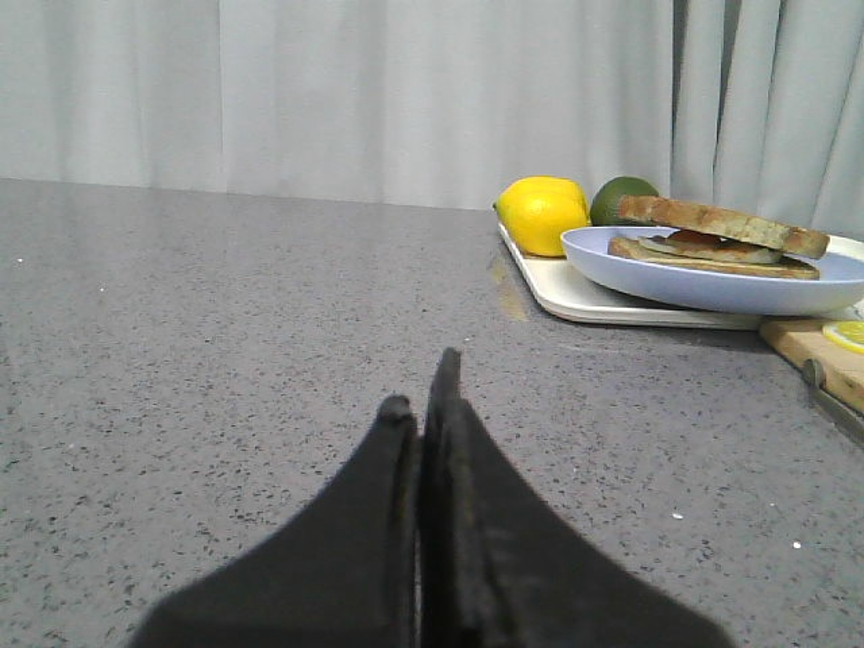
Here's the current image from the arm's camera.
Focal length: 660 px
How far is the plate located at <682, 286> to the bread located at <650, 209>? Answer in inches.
2.9 in

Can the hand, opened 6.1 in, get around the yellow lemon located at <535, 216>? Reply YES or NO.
YES

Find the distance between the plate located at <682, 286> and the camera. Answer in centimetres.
42.9 cm

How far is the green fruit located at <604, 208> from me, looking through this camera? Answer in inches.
24.9 in

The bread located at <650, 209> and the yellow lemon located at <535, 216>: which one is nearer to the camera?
The bread

